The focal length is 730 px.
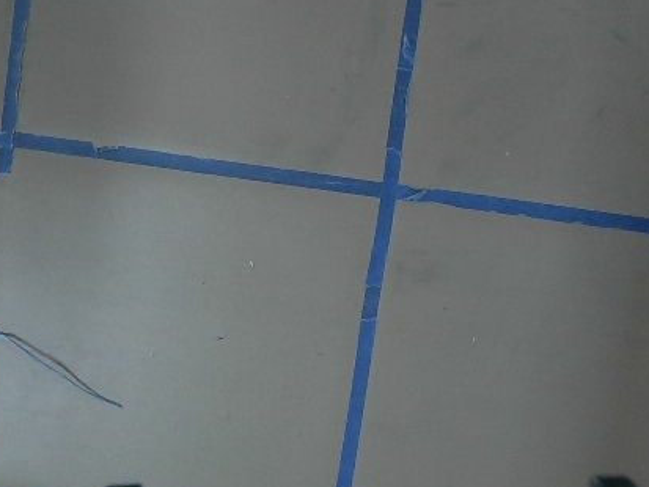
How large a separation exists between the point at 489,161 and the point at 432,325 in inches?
4.40

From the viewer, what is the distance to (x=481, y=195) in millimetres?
468

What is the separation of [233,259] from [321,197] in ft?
0.228

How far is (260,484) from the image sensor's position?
0.484 m

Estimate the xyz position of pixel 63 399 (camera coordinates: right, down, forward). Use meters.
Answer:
(-0.171, 0.103, 0.477)

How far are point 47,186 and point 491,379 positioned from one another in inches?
12.27

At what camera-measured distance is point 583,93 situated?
0.462 meters

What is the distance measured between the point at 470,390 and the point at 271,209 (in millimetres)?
175

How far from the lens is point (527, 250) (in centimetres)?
47.1

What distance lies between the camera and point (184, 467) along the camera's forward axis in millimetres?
482

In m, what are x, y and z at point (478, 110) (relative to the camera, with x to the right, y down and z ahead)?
(0.097, -0.084, 0.462)

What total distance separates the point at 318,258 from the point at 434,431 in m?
0.137

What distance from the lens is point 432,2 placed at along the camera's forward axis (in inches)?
17.92

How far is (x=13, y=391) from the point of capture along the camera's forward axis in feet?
1.561

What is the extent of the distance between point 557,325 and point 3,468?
0.375 metres

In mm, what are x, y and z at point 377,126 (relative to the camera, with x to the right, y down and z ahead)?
(34, -74, 462)

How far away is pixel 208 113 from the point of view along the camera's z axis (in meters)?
0.460

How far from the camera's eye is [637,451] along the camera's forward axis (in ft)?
1.593
